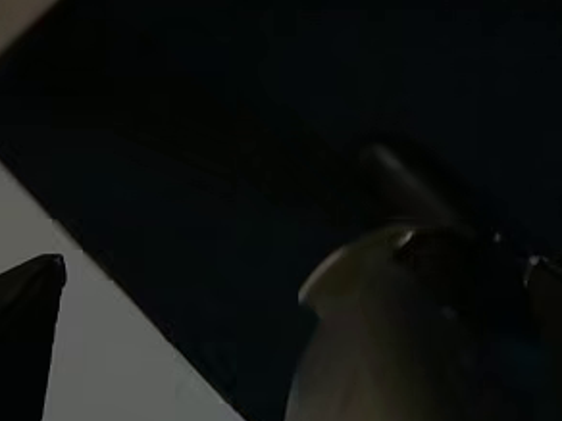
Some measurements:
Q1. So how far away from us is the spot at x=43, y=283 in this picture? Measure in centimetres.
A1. Approximately 9.9 centimetres.

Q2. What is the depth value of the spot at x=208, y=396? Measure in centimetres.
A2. Approximately 68.8 centimetres.

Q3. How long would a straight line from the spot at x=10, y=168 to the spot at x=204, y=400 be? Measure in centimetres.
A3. Approximately 26.6 centimetres.

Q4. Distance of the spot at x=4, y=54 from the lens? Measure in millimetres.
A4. Approximately 622 millimetres.

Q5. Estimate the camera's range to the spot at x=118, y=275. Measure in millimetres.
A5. Approximately 676 millimetres.

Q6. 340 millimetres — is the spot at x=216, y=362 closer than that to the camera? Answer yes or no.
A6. No.

